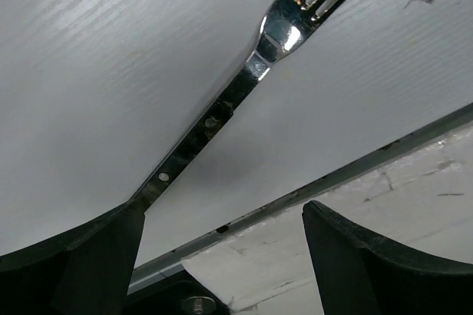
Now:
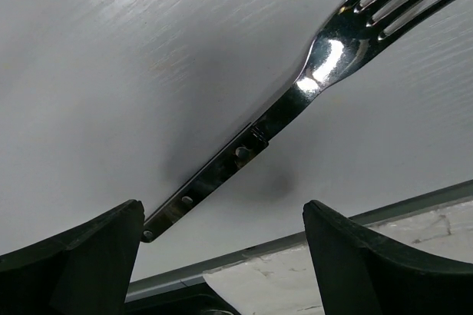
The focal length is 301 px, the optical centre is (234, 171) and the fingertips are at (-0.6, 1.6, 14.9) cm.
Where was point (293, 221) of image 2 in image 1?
[261, 193]
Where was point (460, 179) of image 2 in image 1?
[392, 138]
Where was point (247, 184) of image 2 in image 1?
[216, 157]
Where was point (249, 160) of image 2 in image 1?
[217, 131]
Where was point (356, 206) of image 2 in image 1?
[314, 171]
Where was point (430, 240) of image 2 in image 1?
[377, 197]
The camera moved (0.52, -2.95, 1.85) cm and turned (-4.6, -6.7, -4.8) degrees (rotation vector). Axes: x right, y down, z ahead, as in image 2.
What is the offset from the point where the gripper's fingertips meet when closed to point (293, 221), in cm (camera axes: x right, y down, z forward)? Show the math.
Same point in image 1: (261, 193)
Lens distortion: small
Corrected for the turn = (261, 193) rotated by (4.6, 6.7, 4.8) degrees = (296, 173)
Parallax in y = 173 - 221 = -48 px
Pixels from centre = 173 - 171 = 2 px
Depth = (focal length * move down - pixels from centre * move ahead) / parallax = (301 * (-2.95) - 2 * 1.85) / (-48) = (-887.95 - 3.7) / (-48) = -891.65 / (-48) = 18.6 cm
Right of the camera = (x - centre x) * depth / focal length = (293 - 234) * 18.6 / 301 = 3.6 cm
Down from the camera = (y - centre y) * depth / focal length = (221 - 171) * 18.6 / 301 = 3.1 cm
Offset = (right, down, depth) - fingertips = (3.6, 3.1, 18.6) - (-0.6, 1.6, 14.9) = (4.2, 1.5, 3.7) cm
If I closed now, would that point be between the fingertips? no
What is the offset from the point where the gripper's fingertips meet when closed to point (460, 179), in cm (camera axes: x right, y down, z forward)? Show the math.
Same point in image 1: (392, 138)
Lens distortion: small
Corrected for the turn = (392, 138) rotated by (4.6, 6.7, 4.8) degrees = (446, 126)
Parallax in y = 126 - 179 = -53 px
Pixels from centre = 126 - 171 = -45 px
Depth = (focal length * move down - pixels from centre * move ahead) / parallax = (301 * (-2.95) - (-45) * 1.85) / (-53) = (-887.95 - (-83.25)) / (-53) = -804.7 / (-53) = 15.2 cm
Right of the camera = (x - centre x) * depth / focal length = (460 - 234) * 15.2 / 301 = 11.4 cm
Down from the camera = (y - centre y) * depth / focal length = (179 - 171) * 15.2 / 301 = 0.4 cm
Offset = (right, down, depth) - fingertips = (11.4, 0.4, 15.2) - (-0.6, 1.6, 14.9) = (12.0, -1.2, 0.3) cm
If I closed now, would that point be between the fingertips? no
